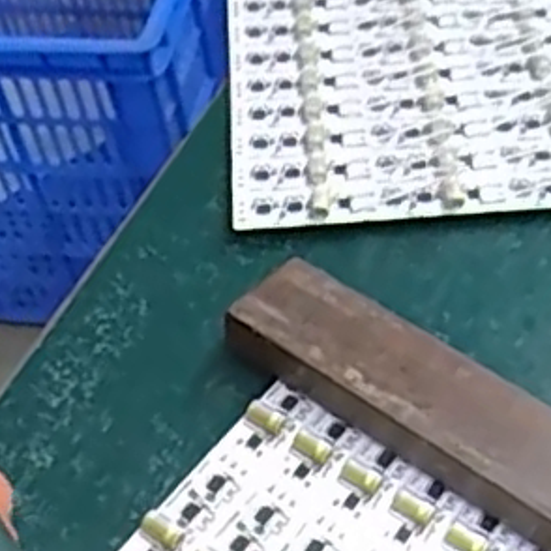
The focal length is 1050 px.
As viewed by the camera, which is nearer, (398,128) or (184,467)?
(184,467)

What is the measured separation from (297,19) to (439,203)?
0.130m

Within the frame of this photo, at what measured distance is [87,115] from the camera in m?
1.062

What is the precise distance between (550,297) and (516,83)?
0.110m

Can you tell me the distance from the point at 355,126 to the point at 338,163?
23 millimetres

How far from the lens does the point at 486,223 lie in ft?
1.212

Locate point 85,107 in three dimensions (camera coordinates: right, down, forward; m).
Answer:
(-0.183, -0.162, 1.053)

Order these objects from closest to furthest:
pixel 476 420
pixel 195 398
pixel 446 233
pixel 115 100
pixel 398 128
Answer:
pixel 476 420 → pixel 195 398 → pixel 446 233 → pixel 398 128 → pixel 115 100

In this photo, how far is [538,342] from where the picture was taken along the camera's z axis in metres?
0.336

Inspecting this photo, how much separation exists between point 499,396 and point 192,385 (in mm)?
99

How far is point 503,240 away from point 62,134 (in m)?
0.788

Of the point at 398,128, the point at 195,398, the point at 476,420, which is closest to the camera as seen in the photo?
the point at 476,420

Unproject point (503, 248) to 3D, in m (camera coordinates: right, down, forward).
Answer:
(0.080, -0.010, 0.363)

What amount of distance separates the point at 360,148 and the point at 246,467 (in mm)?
142

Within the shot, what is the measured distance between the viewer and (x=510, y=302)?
346 millimetres

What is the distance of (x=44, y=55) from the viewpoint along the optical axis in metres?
1.006

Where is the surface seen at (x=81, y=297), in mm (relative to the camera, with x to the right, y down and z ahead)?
(-67, 8, 373)

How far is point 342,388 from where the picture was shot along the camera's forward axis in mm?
311

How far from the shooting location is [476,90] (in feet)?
1.367

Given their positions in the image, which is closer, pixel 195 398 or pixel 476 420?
pixel 476 420

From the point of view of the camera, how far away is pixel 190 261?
1.234 feet

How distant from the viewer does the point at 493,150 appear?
15.46 inches

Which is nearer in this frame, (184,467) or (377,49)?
(184,467)
